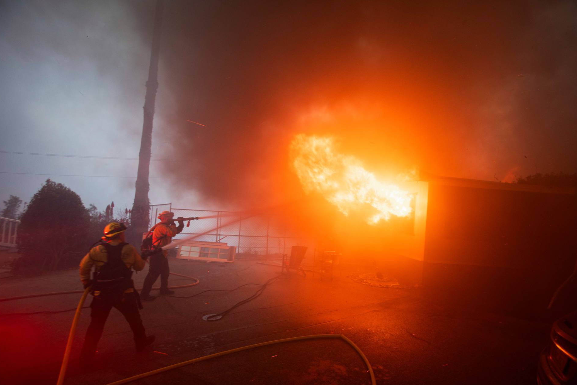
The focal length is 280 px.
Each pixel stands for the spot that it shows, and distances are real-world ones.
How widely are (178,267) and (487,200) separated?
1122cm

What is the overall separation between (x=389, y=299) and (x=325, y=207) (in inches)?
342

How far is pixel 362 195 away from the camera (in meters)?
11.3

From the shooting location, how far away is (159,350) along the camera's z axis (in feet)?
13.0

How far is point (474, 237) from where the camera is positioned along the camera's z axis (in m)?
8.80

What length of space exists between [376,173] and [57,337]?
414 inches

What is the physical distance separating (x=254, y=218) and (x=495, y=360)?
12022mm

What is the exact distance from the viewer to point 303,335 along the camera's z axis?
4654mm

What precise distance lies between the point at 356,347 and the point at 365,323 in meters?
1.41

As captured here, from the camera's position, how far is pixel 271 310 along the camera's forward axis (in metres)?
5.99

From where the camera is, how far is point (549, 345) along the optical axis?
9.66 ft

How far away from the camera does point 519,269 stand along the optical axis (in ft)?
25.2

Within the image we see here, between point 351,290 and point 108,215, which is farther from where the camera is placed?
point 108,215

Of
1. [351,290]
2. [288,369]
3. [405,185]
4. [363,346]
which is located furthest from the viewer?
[405,185]

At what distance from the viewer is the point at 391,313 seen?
6.12 m

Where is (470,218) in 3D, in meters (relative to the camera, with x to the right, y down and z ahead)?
(5.77, 0.83, 8.89)

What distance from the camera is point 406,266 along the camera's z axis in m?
9.31

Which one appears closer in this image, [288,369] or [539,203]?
[288,369]

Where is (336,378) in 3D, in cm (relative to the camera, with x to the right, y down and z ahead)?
(58, 224, 337)

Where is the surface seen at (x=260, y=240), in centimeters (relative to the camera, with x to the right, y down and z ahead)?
(-148, 254, 1486)

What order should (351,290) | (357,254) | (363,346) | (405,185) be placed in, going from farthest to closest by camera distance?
1. (357,254)
2. (405,185)
3. (351,290)
4. (363,346)

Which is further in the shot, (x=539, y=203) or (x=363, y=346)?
(x=539, y=203)

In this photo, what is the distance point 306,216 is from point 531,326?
12.5 m
